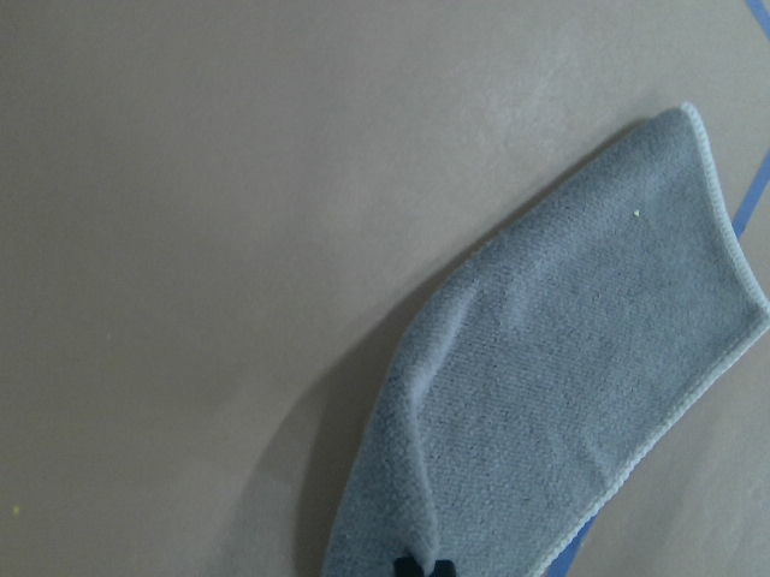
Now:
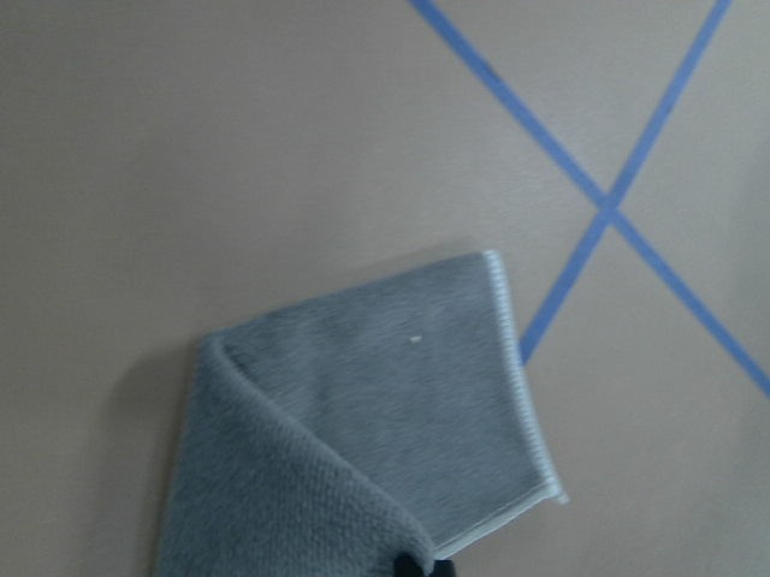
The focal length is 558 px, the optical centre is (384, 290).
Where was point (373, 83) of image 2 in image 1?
out of view
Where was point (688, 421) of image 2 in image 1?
out of view
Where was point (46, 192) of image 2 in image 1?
[361, 41]
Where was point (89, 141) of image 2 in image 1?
out of view
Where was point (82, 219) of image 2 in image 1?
[391, 70]
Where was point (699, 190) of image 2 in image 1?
out of view
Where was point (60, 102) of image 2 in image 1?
out of view
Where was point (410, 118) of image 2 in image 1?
out of view
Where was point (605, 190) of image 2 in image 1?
out of view
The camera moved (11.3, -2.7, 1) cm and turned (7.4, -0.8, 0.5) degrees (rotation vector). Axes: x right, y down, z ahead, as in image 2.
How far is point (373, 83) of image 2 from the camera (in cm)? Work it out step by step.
Match in image 1: out of view, so can't triangulate
Depth ≈ 25.0 cm
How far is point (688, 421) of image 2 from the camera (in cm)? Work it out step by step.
Match in image 1: out of view, so can't triangulate
Depth ≈ 31.3 cm
